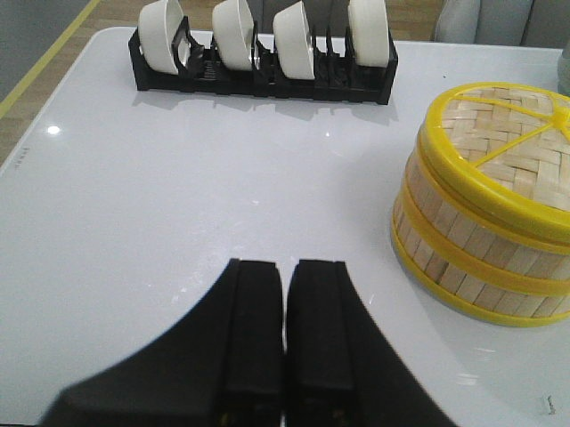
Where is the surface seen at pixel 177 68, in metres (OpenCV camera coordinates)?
(-0.166, -0.193, 0.673)

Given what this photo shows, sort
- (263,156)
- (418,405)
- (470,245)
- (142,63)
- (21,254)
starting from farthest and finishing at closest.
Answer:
1. (142,63)
2. (263,156)
3. (21,254)
4. (470,245)
5. (418,405)

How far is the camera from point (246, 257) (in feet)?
1.557

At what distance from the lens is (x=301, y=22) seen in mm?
633

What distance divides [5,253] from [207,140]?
27.8cm

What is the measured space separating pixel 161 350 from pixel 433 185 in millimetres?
362

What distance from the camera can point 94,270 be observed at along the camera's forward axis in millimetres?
453

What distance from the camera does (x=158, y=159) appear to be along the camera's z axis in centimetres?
58.1

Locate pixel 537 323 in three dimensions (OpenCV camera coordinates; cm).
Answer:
(24.4, 12.6, 42.7)

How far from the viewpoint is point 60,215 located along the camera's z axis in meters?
0.503

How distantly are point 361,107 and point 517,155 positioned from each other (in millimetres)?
348

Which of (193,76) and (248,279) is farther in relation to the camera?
(193,76)

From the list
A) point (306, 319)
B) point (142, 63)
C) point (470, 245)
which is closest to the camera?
point (306, 319)

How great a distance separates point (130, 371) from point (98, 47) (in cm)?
82.9

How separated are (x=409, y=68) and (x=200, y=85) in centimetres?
37.3

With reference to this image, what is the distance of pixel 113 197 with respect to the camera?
527mm

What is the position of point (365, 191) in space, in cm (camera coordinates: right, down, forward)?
(10.2, -0.3, 55.8)

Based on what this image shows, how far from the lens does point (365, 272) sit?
18.43 inches

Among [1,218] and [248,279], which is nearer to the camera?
[248,279]

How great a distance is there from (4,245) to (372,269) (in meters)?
0.395

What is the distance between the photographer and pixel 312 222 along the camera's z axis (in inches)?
20.32

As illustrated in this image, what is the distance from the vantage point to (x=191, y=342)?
0.078 metres

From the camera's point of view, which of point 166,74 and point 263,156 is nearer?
point 263,156
